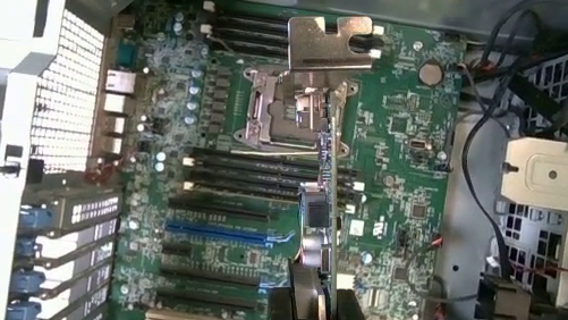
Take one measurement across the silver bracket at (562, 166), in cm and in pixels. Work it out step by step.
Physical size ≈ 4.8 cm
Opposite edges: (556, 209), (566, 143)
Size in the image = √((566 - 556)² + (209 - 143)²) = 67 px
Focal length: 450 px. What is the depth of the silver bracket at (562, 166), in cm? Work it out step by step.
Distance from the camera = focal length × physical size / size in the image = 450 × 4.8 / 67 = 32.2 cm
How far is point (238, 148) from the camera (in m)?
0.40
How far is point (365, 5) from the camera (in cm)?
36.8
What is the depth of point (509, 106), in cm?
40.5
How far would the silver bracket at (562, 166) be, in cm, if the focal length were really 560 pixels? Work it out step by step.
Distance from the camera = focal length × physical size / size in the image = 560 × 4.8 / 67 = 40.1 cm
